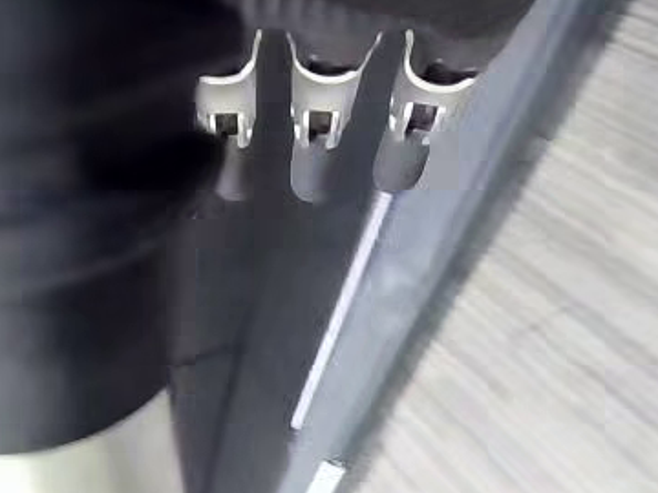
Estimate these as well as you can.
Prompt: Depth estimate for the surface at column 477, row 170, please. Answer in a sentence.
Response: The depth of the surface at column 477, row 170 is 63.9 cm.

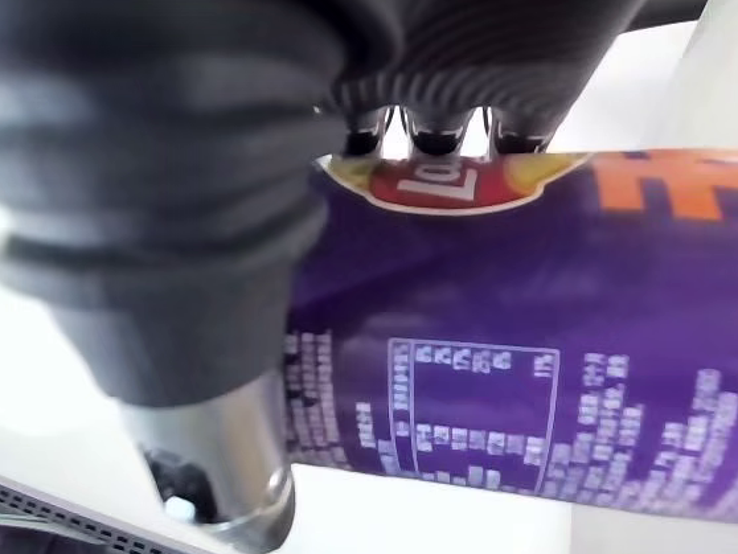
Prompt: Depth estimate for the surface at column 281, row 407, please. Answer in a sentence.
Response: The depth of the surface at column 281, row 407 is 6.9 cm.

